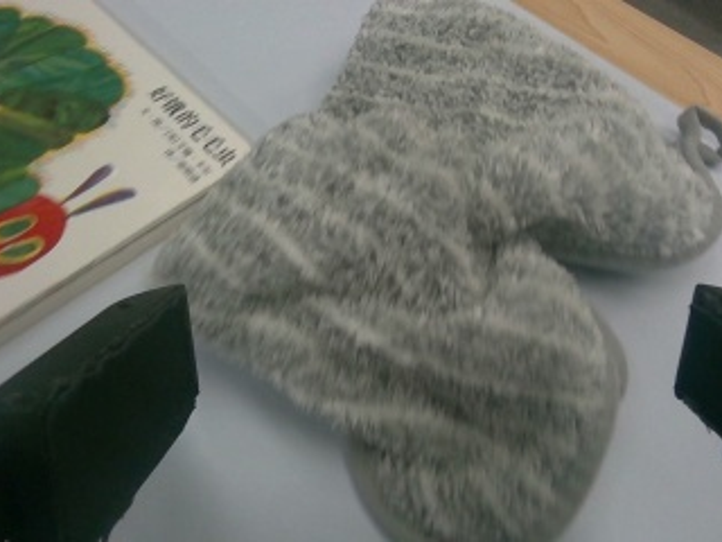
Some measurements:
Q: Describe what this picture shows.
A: A fuzzy grey mitt with lighter stripes lies on a pale surface beside a book with a colourful caterpillar on its cover, with dark gripper fingers at the edges.
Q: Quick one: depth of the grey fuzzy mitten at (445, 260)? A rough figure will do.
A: Around 0.15 m.
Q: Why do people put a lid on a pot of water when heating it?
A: A lid keeps the heat in, so the water boils sooner.
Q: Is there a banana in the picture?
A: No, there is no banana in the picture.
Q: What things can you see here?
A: I can see a fuzzy grey mitt, a picture book, a pale surface, some wood and two dark gripper fingers.
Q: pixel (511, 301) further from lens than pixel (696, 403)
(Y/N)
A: Y.
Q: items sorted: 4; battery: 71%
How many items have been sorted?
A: 4 items have been sorted.
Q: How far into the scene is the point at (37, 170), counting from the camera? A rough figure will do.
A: Around 0.19 m.
